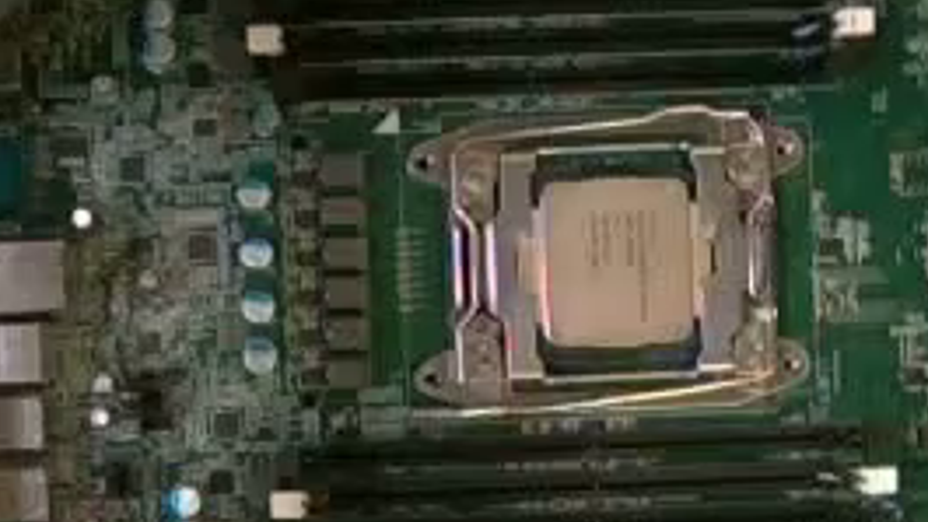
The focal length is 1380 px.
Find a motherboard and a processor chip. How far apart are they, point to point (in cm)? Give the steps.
Motherboard: at (579, 348), depth ≈ 35.2 cm
Processor chip: at (611, 229), depth ≈ 34.9 cm
Offset in the image plane ≈ 3.1 cm
Depth offset = 35.2 - 34.9 = 0.3 cm
Total distance = sqrt(offset in the image plane^2 + depth offset^2) = sqrt(3.1^2 + 0.3^2) = 3.1 cm
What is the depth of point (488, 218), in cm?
35.4
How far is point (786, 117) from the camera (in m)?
0.36
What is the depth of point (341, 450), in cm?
35.3
